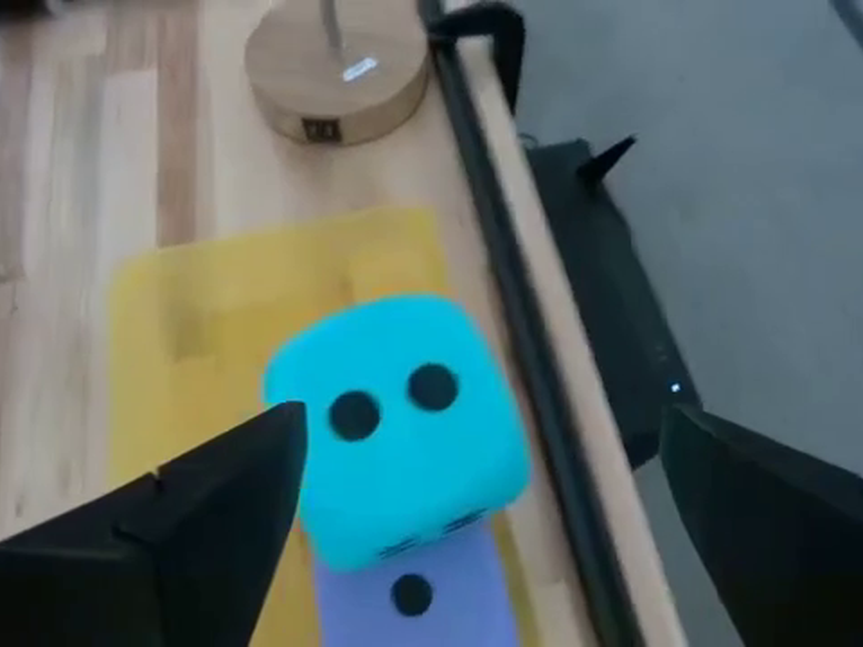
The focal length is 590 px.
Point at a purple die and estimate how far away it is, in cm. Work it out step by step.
Position in the image: (427, 599)
Opposite edges: (320, 612), (503, 583)
Apparent size = √((503 - 320)² + (612 - 583)²) = 185 px
Actual size ≈ 7.6 cm
Depth = focal length · actual size / apparent size = 590 · 7.6 / 185 = 24.2 cm
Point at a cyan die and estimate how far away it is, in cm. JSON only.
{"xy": [419, 455], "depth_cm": 18.8}
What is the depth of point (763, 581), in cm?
7.8
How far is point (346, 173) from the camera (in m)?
0.43
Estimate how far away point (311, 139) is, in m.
0.44
